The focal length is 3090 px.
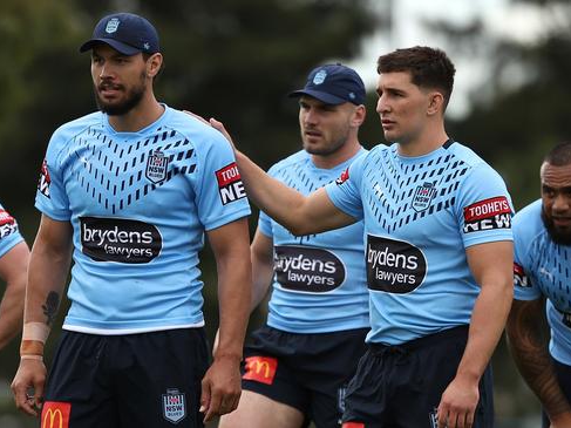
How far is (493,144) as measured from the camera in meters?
71.0

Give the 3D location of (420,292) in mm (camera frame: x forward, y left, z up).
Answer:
(15219, -663, -386)

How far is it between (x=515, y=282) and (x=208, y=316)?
53247 mm

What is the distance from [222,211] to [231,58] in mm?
55526

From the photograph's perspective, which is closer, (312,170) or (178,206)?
(178,206)

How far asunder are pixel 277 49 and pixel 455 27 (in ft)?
21.5

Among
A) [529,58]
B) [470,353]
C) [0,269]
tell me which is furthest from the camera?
[529,58]

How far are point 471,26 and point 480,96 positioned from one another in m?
1.71

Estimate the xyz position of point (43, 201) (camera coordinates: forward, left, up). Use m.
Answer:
(15.47, 1.21, 0.06)

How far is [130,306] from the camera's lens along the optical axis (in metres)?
14.7

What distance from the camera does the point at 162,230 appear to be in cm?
1481

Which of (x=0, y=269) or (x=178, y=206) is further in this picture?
(x=0, y=269)

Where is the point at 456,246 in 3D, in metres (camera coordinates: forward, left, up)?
(15.13, -0.84, -0.16)

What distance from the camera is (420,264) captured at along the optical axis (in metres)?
15.2

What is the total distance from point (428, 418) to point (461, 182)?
1159 mm

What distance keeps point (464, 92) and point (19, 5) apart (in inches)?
1057

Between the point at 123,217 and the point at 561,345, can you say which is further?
the point at 561,345

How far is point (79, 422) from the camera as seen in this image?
1473cm

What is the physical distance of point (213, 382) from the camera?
14500 mm

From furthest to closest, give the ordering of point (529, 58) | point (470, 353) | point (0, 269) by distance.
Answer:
point (529, 58)
point (0, 269)
point (470, 353)

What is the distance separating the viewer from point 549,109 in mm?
70130

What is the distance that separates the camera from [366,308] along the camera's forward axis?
60.2 feet

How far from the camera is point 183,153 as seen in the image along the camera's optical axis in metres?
14.9
